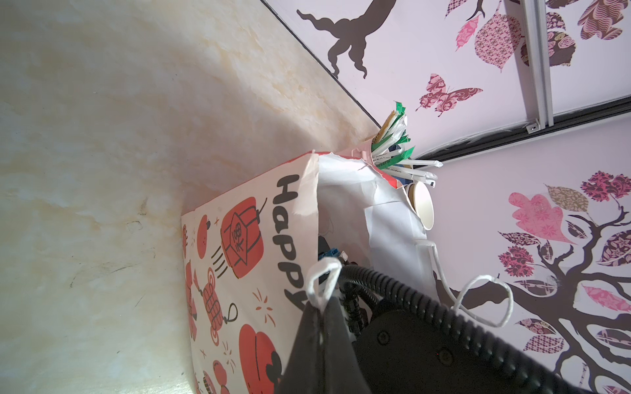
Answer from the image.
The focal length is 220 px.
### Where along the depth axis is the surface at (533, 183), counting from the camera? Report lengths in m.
Approximately 0.715 m.

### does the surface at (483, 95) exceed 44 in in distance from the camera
No.

